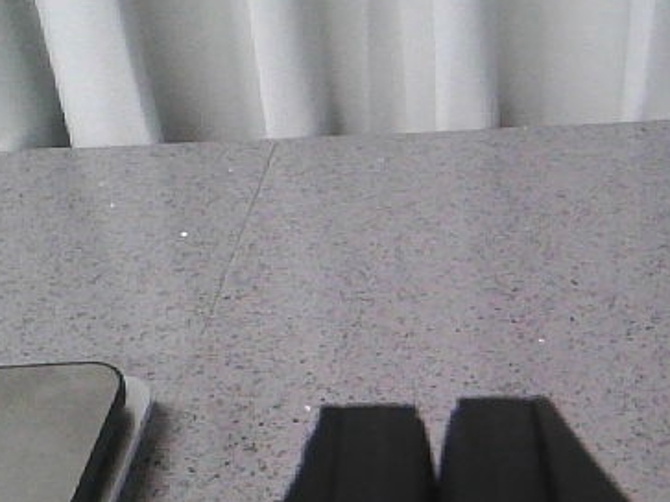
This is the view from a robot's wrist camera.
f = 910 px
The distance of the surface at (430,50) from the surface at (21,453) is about 41.6 centimetres.
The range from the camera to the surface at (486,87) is 67.4 centimetres.
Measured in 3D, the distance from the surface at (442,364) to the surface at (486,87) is 29.4 centimetres.
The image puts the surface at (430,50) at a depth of 66.6 centimetres.
